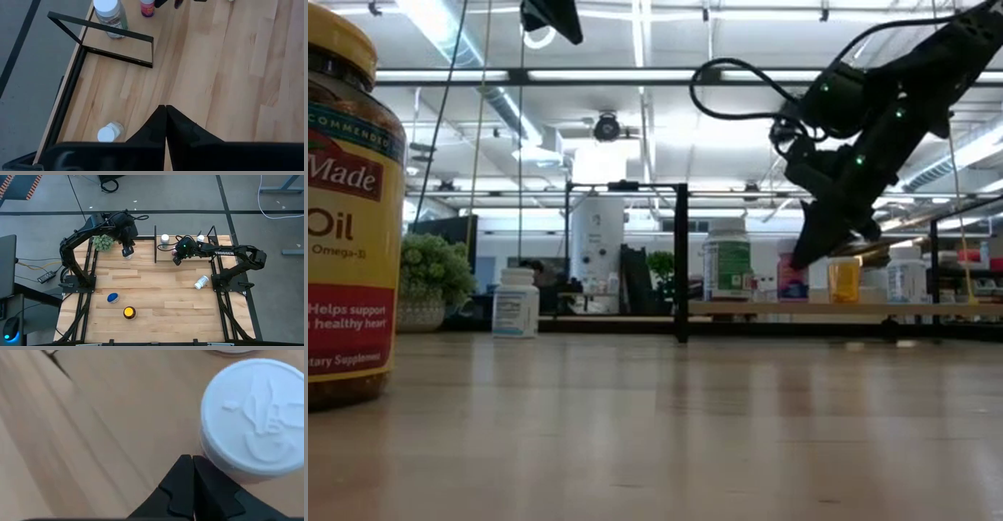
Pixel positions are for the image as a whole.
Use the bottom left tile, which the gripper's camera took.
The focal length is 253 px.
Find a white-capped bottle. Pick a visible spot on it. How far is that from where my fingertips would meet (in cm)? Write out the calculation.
Where the fingertips would meet: at (194, 464), depth ≈ 10.9 cm
White-capped bottle: at (264, 416), depth ≈ 9.1 cm
Ahead = object depth - fingertip depth = 9.1 - 10.9 = -1.8 cm
Right of the fingertips ≈ 2.3 cm
Down from the fingertips ≈ -2.0 cm
Straight-line distance = √(ahead² + right² + down²) = √((-1.8)² + 2.3² + (-2.0)²) = 3.5 cm
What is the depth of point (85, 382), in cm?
17.6
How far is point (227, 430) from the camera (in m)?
0.09
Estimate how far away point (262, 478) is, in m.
0.09
